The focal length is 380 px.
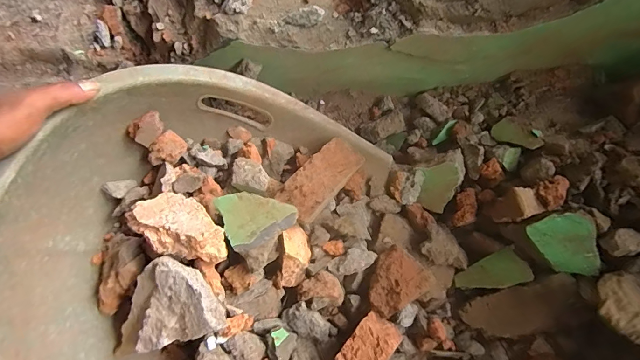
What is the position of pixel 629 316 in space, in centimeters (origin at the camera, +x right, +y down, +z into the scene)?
(25.8, 11.3, 31.3)

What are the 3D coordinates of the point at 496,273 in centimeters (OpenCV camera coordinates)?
(19.9, 10.6, 42.5)

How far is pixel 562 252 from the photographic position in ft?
1.261

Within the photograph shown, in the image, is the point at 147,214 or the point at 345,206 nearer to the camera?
the point at 147,214

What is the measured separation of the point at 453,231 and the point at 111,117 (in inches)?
16.68

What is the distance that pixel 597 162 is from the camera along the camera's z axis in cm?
39.2

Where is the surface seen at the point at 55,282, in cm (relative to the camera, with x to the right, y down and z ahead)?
(-29.7, 11.5, 42.2)

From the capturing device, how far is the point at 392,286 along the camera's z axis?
0.413m

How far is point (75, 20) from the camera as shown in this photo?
507 mm

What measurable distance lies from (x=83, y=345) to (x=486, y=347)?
1.516 ft

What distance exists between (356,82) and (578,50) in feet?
0.826

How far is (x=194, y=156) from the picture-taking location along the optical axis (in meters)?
0.468

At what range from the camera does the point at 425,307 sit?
460 mm

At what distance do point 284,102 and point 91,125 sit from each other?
21.1cm

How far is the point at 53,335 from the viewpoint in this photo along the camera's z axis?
0.408 metres

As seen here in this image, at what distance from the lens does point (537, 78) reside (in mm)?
446

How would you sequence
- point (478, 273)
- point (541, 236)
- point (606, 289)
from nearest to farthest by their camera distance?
1. point (606, 289)
2. point (541, 236)
3. point (478, 273)

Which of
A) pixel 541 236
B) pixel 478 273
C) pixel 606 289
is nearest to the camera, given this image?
pixel 606 289

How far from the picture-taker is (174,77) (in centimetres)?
40.1

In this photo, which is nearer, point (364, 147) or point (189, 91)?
point (189, 91)

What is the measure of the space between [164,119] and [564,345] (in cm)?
51.4

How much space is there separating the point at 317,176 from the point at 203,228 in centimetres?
12.9
